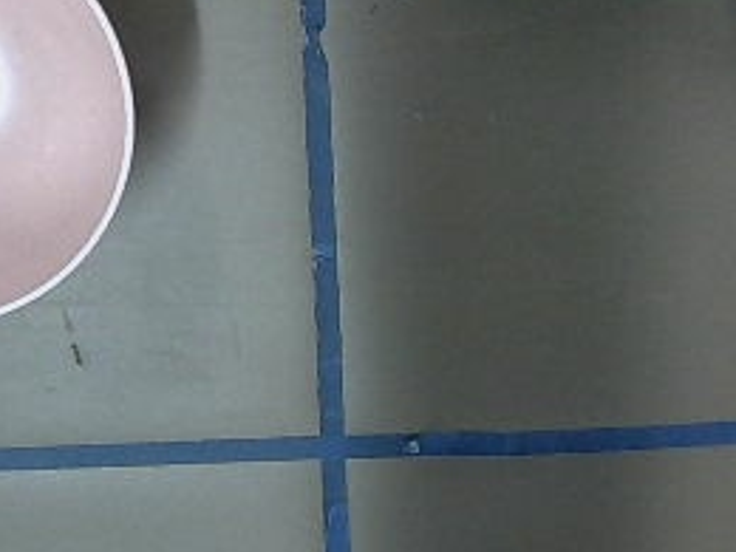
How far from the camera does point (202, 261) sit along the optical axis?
20.55 inches

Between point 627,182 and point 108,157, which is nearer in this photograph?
point 108,157

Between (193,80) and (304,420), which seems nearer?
(193,80)

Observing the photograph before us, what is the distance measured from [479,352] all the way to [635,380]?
6.3 cm

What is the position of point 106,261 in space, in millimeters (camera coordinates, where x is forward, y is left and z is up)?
(520, 105, 5)

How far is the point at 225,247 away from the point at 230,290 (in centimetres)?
1.8

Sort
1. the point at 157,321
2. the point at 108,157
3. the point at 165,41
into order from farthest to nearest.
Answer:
the point at 157,321 → the point at 165,41 → the point at 108,157

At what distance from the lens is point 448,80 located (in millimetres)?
506

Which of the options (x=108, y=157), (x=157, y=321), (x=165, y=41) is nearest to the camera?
(x=108, y=157)

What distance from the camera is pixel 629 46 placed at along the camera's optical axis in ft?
1.657

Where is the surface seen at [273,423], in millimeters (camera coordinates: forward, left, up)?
(544, 39, -60)

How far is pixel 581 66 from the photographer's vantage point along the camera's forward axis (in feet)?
1.662

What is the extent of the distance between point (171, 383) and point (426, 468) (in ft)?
0.359

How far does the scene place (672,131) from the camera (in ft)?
1.692

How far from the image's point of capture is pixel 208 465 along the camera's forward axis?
1.796ft

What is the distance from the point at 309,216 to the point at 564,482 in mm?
152

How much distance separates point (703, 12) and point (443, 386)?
6.99 inches

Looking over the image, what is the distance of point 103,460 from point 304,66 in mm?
183

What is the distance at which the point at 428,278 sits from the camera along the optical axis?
0.529 m

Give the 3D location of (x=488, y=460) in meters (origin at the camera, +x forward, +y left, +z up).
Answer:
(0.552, -0.048, -0.074)

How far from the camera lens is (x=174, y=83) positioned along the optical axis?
1.641 ft

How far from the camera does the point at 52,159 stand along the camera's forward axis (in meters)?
0.496
